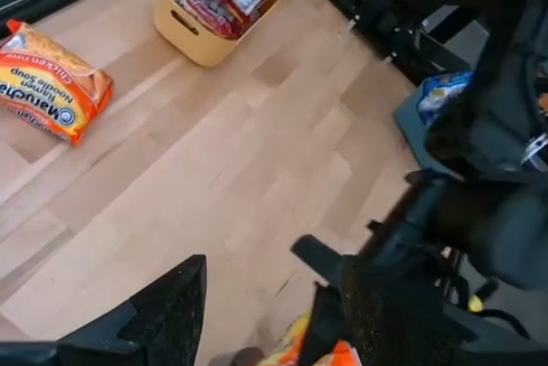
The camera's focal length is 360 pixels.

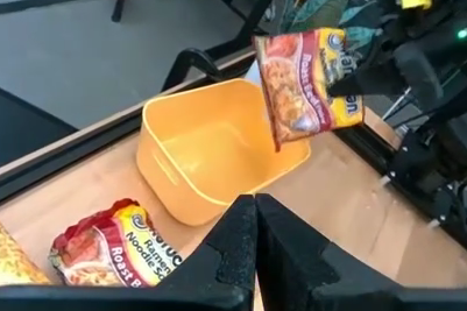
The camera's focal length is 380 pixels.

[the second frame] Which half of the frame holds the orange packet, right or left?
Right

